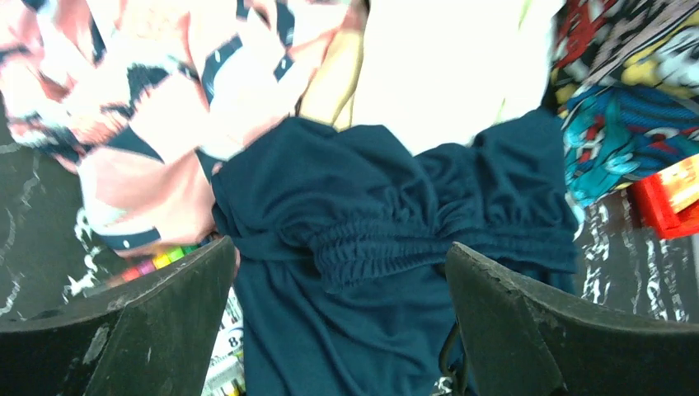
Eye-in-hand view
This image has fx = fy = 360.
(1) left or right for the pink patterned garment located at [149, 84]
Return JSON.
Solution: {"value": "left"}
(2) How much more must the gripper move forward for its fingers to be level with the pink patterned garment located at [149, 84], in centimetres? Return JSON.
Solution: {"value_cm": 15.5}
